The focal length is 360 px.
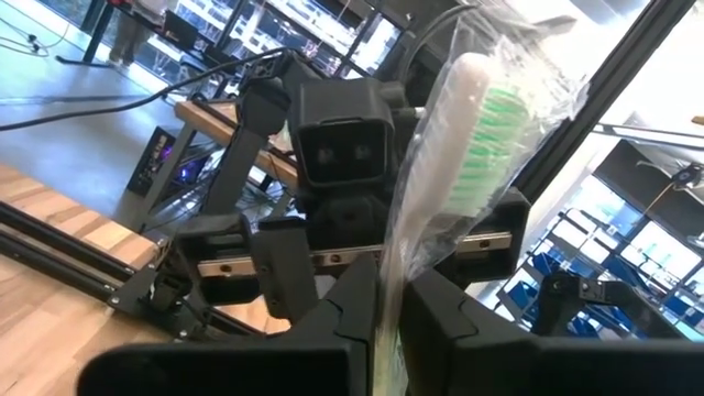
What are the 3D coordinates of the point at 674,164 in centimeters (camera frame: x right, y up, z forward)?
(352.5, 40.7, 387.3)

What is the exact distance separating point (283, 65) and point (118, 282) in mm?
423

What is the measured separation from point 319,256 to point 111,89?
427.3cm

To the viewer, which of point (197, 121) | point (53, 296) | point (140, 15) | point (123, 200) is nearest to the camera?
point (53, 296)

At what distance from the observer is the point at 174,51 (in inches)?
147.93

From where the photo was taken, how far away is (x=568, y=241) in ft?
13.47

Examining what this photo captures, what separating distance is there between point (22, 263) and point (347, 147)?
0.57 m

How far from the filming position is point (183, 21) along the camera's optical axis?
11.570 ft

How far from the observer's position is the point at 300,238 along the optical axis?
17.2cm

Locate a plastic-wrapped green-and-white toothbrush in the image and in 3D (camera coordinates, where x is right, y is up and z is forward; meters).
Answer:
(468, 155), at (0.027, 0.011, 0.083)

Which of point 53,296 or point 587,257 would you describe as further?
point 587,257

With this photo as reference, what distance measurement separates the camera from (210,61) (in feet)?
11.85

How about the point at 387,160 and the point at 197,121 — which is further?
the point at 197,121

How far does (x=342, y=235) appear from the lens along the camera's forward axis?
19.5 cm

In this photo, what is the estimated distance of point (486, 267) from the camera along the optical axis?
20.1 centimetres

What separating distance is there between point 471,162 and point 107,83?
177.27 inches

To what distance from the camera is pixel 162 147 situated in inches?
86.76

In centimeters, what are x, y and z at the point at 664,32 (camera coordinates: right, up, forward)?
(39.3, 21.4, 44.7)
